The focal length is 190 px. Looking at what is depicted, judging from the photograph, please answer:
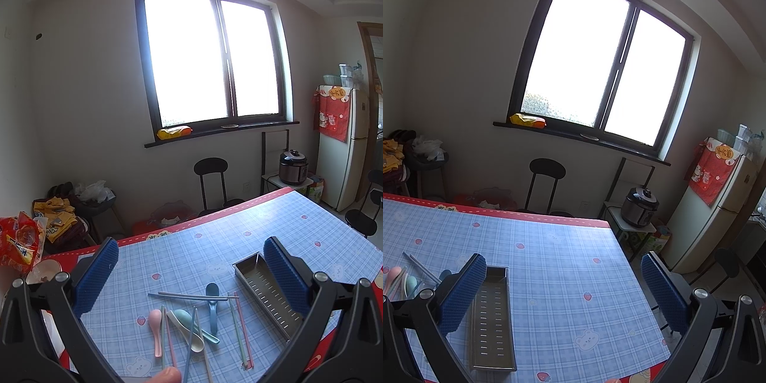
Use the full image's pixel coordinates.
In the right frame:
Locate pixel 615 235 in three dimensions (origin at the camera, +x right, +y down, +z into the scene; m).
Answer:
(0.351, 0.365, 1.551)

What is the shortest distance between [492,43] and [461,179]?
1051mm

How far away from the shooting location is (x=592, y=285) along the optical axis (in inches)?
21.31

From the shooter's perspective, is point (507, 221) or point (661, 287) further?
point (507, 221)

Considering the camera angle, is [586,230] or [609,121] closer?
[586,230]

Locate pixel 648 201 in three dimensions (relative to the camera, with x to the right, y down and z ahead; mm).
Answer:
(568, 71, 1386)

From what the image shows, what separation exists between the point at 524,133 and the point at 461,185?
2.128 ft

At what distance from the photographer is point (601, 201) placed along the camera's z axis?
175.4 centimetres

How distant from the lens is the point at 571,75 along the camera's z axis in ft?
4.147

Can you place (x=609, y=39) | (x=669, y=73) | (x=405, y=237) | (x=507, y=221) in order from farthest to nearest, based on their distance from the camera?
(x=669, y=73), (x=609, y=39), (x=507, y=221), (x=405, y=237)

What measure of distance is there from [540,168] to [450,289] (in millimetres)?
1230

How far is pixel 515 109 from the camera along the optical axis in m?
1.256

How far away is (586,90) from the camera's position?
1355 millimetres

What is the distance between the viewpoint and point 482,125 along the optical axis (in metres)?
1.168

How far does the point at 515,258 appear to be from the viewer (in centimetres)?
55.3

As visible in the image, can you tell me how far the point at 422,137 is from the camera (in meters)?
0.957

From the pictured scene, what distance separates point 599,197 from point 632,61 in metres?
1.253

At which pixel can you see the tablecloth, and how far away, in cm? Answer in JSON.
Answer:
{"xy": [563, 257], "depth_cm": 62.0}
